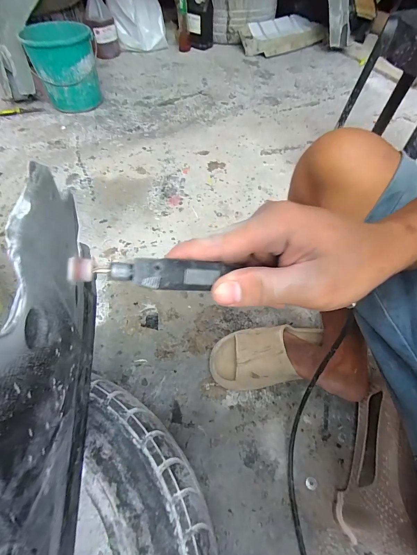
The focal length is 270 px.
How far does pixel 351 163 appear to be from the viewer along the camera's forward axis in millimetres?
312

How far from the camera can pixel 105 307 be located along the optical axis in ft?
2.300

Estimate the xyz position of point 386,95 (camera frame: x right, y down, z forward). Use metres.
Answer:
(0.941, -0.963, 1.445)

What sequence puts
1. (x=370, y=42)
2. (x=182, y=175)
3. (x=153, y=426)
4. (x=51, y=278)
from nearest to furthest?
(x=51, y=278) < (x=153, y=426) < (x=182, y=175) < (x=370, y=42)

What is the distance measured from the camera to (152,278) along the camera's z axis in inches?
6.09

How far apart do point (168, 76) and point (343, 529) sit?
6.211ft

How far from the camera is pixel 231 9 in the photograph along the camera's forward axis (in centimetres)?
166.7

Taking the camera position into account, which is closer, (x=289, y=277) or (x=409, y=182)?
(x=289, y=277)

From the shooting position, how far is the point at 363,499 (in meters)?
0.411

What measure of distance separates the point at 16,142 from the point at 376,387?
1.500 metres

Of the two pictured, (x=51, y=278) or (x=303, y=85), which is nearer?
(x=51, y=278)

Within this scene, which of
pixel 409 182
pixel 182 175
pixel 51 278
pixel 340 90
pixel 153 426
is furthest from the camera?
pixel 340 90

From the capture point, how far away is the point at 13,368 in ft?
0.481

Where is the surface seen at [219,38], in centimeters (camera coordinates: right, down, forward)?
(7.1, -155.9, 178.0)

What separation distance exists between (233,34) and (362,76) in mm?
1449

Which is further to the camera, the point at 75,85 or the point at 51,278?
the point at 75,85

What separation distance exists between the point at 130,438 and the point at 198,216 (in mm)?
689

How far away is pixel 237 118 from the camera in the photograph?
1.235 metres

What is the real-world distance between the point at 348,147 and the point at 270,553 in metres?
0.621

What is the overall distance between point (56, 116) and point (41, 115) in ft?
0.274

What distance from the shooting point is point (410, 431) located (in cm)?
29.9

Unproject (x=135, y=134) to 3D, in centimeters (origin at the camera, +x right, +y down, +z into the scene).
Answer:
(-31.3, -61.2, 117.1)

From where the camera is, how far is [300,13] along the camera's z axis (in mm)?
1712
